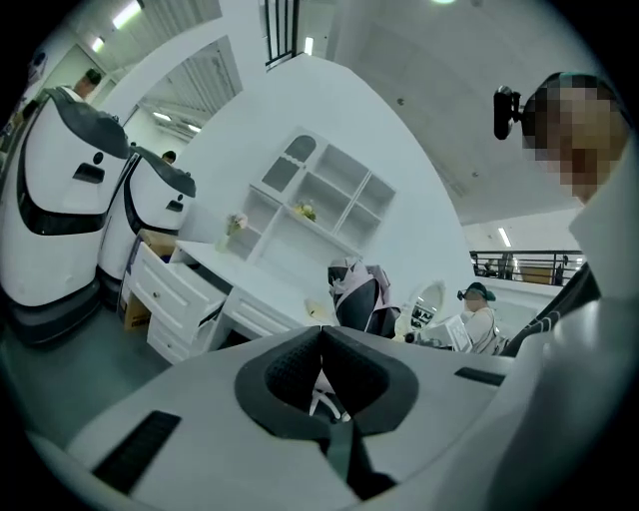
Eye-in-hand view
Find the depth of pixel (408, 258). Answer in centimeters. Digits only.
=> 148.6
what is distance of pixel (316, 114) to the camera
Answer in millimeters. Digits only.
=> 1314
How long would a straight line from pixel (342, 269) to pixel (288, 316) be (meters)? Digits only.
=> 0.585
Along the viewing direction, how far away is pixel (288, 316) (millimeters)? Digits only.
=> 700
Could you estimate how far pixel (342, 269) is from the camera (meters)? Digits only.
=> 0.225
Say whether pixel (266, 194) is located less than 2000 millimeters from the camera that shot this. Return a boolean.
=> True
